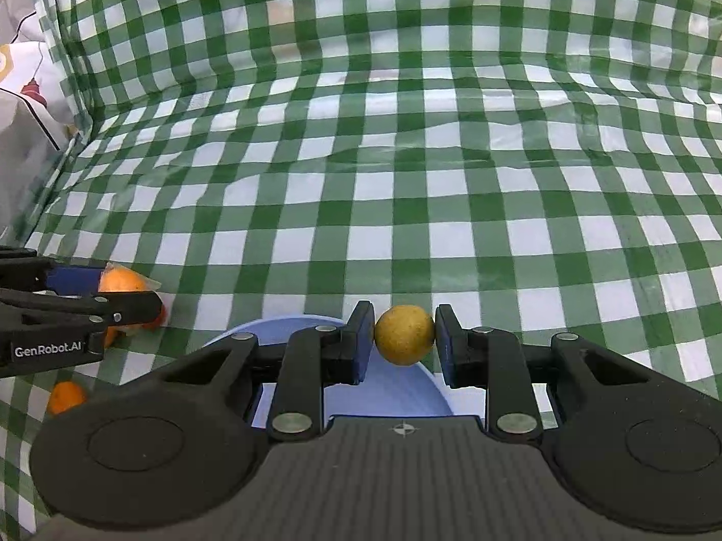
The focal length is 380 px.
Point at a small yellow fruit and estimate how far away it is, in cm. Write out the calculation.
Pixel: (404, 330)
Edges: (404, 305), (404, 365)
Size in pixels = 365 - 305 = 60 px
Actual size ≈ 2.2 cm
Depth = focal length * actual size / size in pixels = 380 * 2.2 / 60 = 13.9 cm
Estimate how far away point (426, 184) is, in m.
0.32
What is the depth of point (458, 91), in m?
0.39
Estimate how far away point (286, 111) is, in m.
0.39
